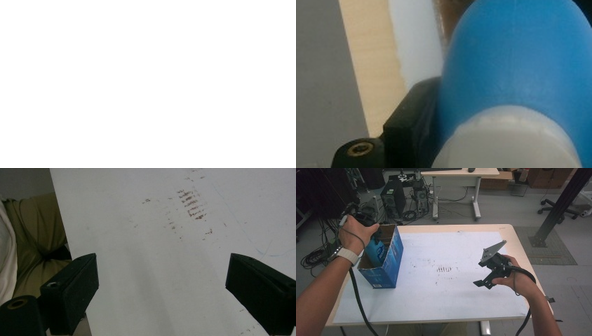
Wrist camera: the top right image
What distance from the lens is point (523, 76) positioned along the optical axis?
0.072 metres

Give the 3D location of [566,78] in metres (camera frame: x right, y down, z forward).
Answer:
(0.035, -0.001, 0.072)

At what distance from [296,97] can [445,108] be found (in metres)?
1.370

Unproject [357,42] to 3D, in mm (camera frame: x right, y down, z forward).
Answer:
(-117, -57, 395)

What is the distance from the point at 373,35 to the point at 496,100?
1.103 ft

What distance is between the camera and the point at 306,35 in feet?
3.996

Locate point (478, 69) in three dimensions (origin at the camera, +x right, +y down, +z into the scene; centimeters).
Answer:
(1.0, -0.4, 7.8)

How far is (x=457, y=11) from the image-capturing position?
0.568ft

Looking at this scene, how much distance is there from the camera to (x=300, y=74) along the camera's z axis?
1.265 m

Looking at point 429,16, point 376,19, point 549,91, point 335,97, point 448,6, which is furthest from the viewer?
point 335,97

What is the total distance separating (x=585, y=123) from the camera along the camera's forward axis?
0.072 metres

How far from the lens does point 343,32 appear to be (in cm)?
114.7

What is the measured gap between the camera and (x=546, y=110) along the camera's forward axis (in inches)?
2.71

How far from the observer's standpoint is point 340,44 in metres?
1.163

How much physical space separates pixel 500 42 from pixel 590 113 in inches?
1.33

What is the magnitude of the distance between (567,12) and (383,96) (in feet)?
1.100

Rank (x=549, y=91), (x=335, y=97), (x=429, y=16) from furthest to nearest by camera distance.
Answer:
(x=335, y=97)
(x=429, y=16)
(x=549, y=91)

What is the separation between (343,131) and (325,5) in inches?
20.72

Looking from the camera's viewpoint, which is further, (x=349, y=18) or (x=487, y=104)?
(x=349, y=18)

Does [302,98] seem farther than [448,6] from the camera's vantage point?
Yes

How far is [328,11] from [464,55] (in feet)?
3.944

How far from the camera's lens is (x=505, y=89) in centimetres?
7.2
